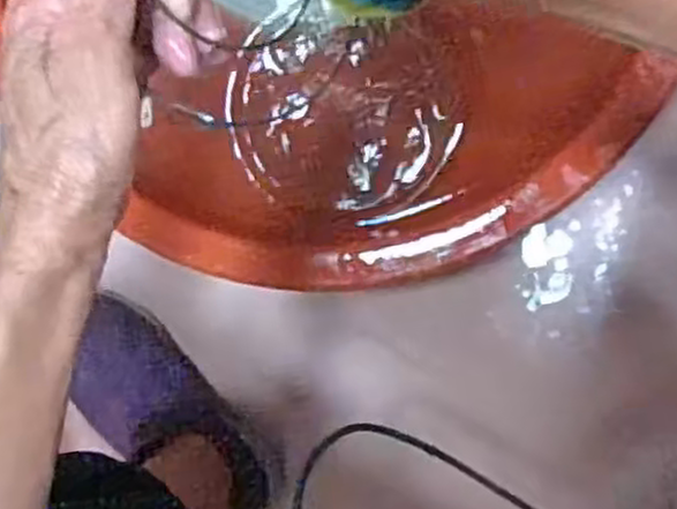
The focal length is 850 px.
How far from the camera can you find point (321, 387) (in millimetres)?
734

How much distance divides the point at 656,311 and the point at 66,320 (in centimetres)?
53.9

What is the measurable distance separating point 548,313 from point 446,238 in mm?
161

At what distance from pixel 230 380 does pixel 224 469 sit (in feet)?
0.400

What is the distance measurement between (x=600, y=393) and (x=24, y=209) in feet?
1.794

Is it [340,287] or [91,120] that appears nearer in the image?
[91,120]

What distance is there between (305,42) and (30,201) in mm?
390

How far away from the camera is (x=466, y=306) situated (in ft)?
2.353

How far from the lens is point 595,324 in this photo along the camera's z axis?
2.314 feet

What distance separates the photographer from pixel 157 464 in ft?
2.144

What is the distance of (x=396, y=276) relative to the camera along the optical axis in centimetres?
58.8

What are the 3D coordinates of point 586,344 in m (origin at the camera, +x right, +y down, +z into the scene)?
(0.198, 0.070, 0.706)

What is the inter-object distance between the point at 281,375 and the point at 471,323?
0.557 ft

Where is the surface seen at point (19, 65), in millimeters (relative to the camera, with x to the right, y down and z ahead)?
(-107, -64, 275)

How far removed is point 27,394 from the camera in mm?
275

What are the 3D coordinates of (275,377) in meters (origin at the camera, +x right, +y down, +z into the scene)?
(-0.058, 0.107, 0.758)

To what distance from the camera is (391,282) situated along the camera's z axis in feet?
1.934

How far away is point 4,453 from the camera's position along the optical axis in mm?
268

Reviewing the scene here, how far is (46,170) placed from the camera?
0.906ft
